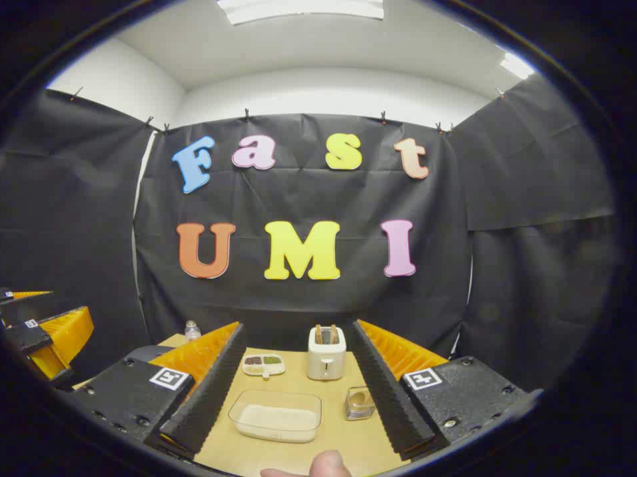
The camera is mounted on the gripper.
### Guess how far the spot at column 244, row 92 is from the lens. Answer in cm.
121.8

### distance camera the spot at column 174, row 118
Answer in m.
1.175

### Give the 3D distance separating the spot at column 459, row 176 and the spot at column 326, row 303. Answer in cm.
119.1

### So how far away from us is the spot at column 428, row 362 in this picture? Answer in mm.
79

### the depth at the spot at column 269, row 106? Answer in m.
1.173

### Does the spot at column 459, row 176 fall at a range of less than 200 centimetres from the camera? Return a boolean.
True

